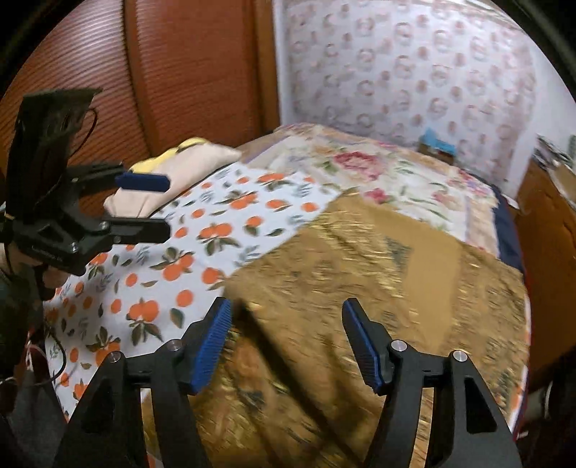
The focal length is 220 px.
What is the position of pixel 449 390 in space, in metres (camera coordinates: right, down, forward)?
(0.054, 0.049, 0.047)

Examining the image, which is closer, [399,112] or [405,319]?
[405,319]

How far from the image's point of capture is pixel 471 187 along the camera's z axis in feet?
2.65

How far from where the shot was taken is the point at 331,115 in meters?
1.81

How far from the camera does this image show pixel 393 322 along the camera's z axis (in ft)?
0.47

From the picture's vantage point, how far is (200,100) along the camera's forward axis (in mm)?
805

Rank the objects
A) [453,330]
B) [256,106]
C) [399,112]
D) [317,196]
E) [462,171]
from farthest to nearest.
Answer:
[399,112] > [256,106] > [462,171] > [317,196] > [453,330]

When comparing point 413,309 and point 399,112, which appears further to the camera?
point 399,112

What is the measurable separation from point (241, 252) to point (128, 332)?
0.442ft

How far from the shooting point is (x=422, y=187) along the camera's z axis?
79.0 centimetres

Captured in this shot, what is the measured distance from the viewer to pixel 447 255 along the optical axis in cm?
18.4

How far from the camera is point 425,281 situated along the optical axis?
16.8cm

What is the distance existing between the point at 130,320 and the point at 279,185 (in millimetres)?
240

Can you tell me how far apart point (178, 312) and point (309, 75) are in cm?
221.0

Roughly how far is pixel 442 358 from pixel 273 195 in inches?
9.97

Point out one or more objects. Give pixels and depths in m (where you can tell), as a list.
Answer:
- garment [378,274]
- red-brown wardrobe [198,72]: 0.711 m

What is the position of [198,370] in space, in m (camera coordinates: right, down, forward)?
(-0.031, 0.043, 0.063)

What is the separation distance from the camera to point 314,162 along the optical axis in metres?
0.91
